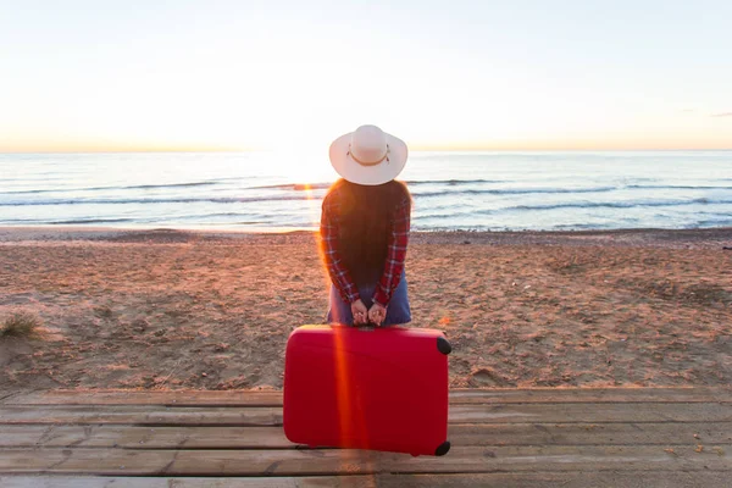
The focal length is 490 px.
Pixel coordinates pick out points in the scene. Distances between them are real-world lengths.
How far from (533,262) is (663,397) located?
270 inches

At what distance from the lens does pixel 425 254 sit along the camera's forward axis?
1143 centimetres

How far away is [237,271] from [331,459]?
22.9ft

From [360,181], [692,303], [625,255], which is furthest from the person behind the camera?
[625,255]

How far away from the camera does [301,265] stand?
988 centimetres

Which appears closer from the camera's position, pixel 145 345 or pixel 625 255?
pixel 145 345

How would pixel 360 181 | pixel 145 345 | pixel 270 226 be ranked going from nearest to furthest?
pixel 360 181 < pixel 145 345 < pixel 270 226

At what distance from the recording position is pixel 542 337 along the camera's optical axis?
17.7 feet

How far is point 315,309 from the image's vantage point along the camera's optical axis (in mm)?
6598

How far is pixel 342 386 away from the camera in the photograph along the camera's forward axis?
2.37m

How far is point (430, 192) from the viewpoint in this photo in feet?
112

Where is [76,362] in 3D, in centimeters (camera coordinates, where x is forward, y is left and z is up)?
(454, 268, -110)

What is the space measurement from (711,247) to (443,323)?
1149 centimetres

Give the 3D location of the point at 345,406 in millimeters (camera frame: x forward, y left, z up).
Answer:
(2385, 98, -793)

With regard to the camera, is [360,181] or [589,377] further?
[589,377]

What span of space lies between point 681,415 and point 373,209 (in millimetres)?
2300

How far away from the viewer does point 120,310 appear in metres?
6.15

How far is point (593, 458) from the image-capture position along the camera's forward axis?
8.44ft

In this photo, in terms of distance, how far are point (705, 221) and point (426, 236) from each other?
13469 millimetres

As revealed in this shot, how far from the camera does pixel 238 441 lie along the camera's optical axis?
2.72m

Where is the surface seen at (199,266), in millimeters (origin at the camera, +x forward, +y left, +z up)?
(9570, 3253, -441)

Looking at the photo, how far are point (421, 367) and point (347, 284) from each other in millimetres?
563

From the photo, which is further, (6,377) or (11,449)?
(6,377)
